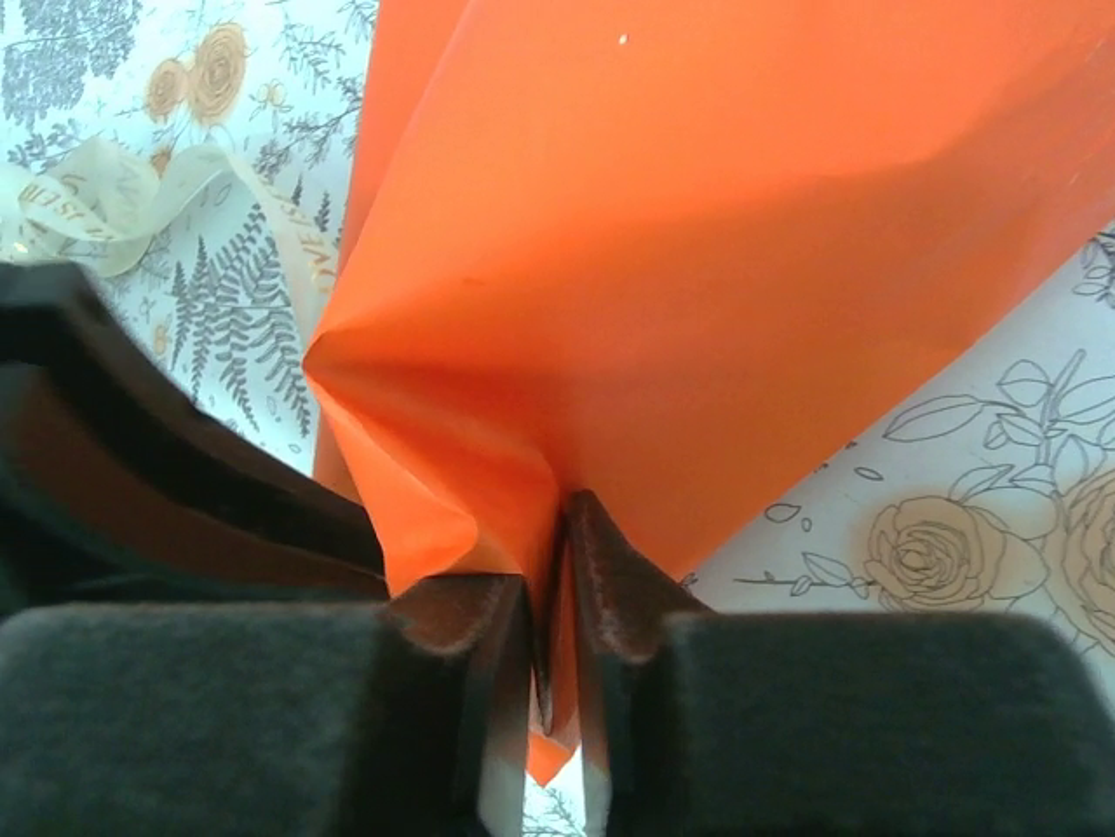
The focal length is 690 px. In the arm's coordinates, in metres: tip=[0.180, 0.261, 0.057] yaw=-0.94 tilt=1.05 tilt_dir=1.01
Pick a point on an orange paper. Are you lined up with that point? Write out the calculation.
Orange paper: at (671, 239)
Spot straight below the gripper: (553, 503)
Error right in the image: about 0.030 m
Error up in the image: about 0.053 m
Image right, in the arm's axes = (cos(yaw), sin(yaw)) = (cos(-0.94), sin(-0.94)) = (0.590, -0.808)
Image up, in the arm's axes = (-sin(yaw), cos(yaw)) = (0.808, 0.590)
Move = error right * image right + error up * image up = 0.030 * (0.590, -0.808) + 0.053 * (0.808, 0.590) = (0.061, 0.007) m
New position = tip + move = (0.180, 0.261) + (0.061, 0.007) = (0.241, 0.268) m
Distance to move = sqrt(0.061^2 + 0.007^2) = 0.061 m
Lined up (within 0.02 m)? 0.061 >= 0.02, so no
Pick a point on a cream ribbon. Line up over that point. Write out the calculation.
Cream ribbon: at (101, 199)
Spot straight below the gripper: (553, 503)
Error right in the image: about -0.271 m
Error up in the image: about 0.132 m
Image right, in the arm's axes = (cos(yaw), sin(yaw)) = (cos(-0.94), sin(-0.94)) = (0.590, -0.808)
Image up, in the arm's axes = (-sin(yaw), cos(yaw)) = (0.808, 0.590)
Move = error right * image right + error up * image up = -0.271 * (0.590, -0.808) + 0.132 * (0.808, 0.590) = (-0.053, 0.297) m
New position = tip + move = (0.180, 0.261) + (-0.053, 0.297) = (0.127, 0.558) m
Distance to move = sqrt((-0.053)^2 + 0.297^2) = 0.302 m
Already lined up (within 0.02 m)? 0.302 >= 0.02, so no
